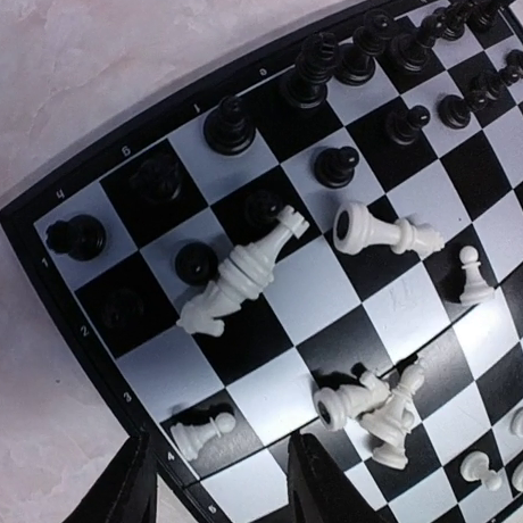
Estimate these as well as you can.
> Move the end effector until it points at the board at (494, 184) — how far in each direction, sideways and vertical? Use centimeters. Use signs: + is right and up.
12.5, 4.9
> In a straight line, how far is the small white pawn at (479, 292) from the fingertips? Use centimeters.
11.8
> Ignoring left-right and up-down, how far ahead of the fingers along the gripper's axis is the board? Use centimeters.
8.6
